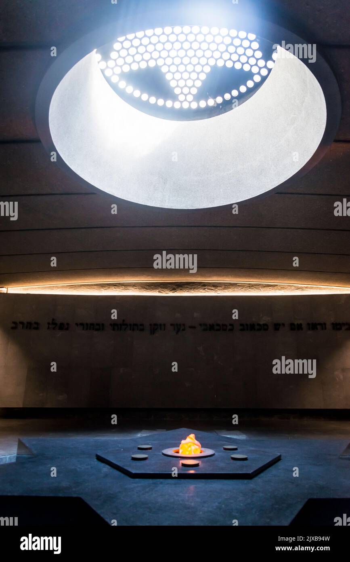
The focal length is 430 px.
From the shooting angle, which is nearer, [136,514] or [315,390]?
[136,514]

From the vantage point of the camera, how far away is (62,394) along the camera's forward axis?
12.3 metres

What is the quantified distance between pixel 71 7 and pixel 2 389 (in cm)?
1039

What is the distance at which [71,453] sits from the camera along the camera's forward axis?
550cm

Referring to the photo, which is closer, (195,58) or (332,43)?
(332,43)

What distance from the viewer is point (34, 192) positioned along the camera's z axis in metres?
8.88

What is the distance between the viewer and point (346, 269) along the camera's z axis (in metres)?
12.9

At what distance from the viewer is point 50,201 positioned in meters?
9.19

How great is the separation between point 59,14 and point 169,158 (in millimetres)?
4237

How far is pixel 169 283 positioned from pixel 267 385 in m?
4.67

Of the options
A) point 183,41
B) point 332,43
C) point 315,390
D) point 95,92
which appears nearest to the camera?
point 332,43

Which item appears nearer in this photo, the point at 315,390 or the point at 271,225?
the point at 271,225

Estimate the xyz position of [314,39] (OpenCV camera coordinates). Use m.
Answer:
(1.67, -2.89, 5.17)

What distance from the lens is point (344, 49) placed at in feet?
17.4

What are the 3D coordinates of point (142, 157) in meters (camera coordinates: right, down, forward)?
(-0.67, -2.55, 8.91)

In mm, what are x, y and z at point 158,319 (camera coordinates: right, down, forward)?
(-491, 1159, 13125)

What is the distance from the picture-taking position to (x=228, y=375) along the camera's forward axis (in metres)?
12.7

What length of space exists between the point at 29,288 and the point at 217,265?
260 inches

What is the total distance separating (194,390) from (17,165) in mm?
7806

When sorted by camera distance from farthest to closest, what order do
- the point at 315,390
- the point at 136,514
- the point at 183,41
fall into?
1. the point at 315,390
2. the point at 183,41
3. the point at 136,514

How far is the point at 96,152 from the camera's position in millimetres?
8219

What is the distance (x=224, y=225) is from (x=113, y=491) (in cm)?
739

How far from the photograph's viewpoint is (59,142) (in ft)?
23.7
